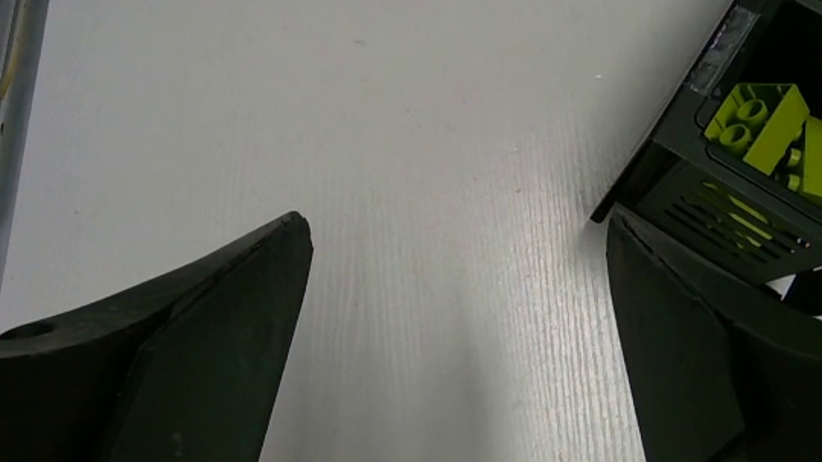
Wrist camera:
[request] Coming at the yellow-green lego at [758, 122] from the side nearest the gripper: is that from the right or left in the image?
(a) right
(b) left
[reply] b
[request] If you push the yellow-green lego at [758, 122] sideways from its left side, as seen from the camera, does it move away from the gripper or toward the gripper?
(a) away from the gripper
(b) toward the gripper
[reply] a
